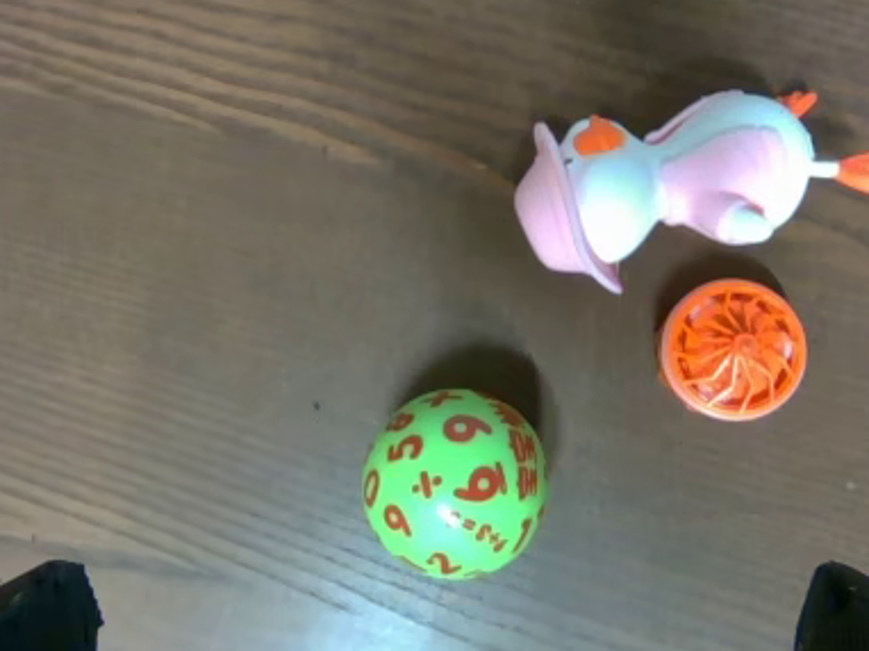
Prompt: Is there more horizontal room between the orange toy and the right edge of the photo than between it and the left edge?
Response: no

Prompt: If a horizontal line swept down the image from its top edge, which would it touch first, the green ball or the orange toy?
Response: the orange toy

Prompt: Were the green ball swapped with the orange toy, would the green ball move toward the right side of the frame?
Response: yes

